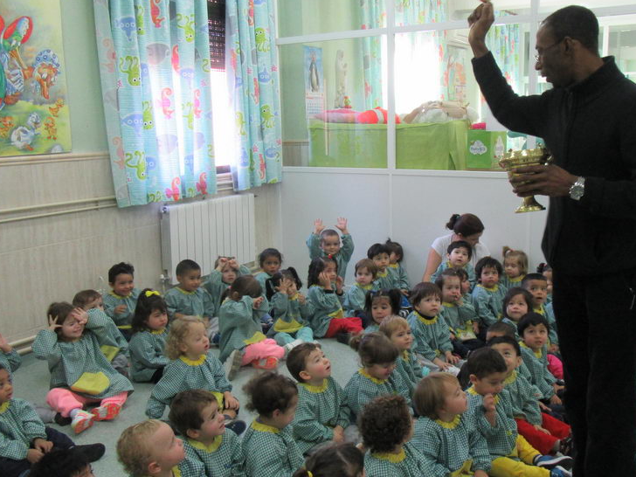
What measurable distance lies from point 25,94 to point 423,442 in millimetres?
2978

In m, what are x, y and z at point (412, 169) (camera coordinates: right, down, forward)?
(0.72, -0.52, 4.91)

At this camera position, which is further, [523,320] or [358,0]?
[358,0]

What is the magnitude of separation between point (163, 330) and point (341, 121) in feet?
8.13

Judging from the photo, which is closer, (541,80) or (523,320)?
(523,320)

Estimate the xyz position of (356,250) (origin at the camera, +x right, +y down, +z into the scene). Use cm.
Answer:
(32, 10, 526)

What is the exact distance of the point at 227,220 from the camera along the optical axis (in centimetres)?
503

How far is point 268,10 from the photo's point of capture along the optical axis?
529cm

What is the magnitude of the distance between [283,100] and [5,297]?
2.72 m

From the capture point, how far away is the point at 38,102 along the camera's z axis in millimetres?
3873

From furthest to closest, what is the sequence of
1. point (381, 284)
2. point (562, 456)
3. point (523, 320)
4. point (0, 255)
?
point (381, 284) > point (0, 255) > point (523, 320) > point (562, 456)

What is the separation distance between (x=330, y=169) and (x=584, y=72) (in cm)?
367

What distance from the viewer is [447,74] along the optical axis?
474 centimetres

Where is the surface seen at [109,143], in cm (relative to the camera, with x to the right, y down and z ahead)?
(-131, -60, 423)

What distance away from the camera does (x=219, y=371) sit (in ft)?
9.59

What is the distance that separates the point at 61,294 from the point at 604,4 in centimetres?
391

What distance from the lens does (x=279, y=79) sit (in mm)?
5521

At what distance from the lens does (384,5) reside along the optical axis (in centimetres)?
486

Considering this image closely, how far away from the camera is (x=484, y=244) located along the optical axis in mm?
4608

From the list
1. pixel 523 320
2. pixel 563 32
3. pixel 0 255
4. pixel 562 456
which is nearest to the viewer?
pixel 563 32

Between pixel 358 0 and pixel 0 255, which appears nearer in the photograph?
pixel 0 255

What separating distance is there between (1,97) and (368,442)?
289cm

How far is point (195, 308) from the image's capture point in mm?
3971
